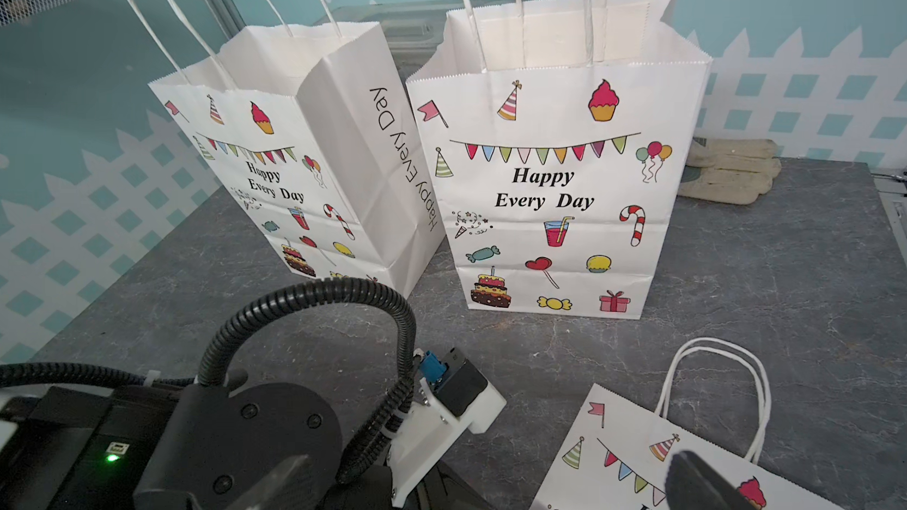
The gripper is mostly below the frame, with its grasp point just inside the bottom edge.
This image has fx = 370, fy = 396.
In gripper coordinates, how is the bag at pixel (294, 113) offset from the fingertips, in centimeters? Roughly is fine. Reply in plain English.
Should be 17 centimeters to the left, 7 centimeters up and 27 centimeters forward.
